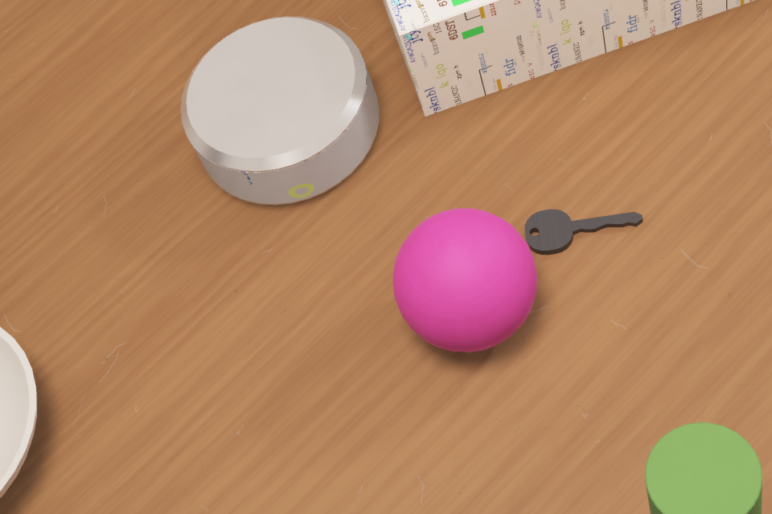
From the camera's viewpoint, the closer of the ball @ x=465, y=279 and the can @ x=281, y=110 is the ball.
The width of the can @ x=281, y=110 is 3.3 inches.
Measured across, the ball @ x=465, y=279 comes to 2.2 inches.
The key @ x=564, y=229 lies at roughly 23.2 inches from the camera.
